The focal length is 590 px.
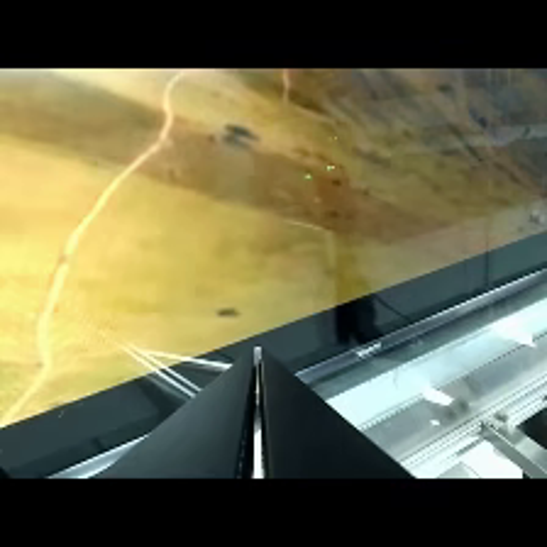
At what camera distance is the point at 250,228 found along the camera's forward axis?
1.393ft

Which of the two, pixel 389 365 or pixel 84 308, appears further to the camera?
pixel 389 365

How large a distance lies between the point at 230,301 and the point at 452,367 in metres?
0.258

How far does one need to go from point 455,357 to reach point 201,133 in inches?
13.21

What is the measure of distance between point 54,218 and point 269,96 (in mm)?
173

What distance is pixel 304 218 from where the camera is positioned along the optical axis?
0.450 m

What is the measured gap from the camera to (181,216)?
1.288ft

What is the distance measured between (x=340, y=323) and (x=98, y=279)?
0.699ft

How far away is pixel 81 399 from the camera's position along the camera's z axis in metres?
0.377

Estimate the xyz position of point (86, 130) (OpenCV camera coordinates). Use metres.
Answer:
(-0.099, -0.090, 0.347)

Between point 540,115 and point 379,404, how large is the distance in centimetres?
33.9

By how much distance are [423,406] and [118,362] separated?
0.301 meters

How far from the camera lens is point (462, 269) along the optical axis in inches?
22.45

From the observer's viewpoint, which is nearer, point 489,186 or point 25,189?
point 25,189

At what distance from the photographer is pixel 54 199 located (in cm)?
34.4

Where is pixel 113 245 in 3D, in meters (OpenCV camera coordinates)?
(-0.089, -0.024, 0.370)

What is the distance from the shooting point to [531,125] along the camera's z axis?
1.929ft

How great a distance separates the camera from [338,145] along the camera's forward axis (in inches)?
17.95

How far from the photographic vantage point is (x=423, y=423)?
549mm

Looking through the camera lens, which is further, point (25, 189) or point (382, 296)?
point (382, 296)

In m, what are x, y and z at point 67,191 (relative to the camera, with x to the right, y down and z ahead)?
(-0.111, -0.054, 0.347)
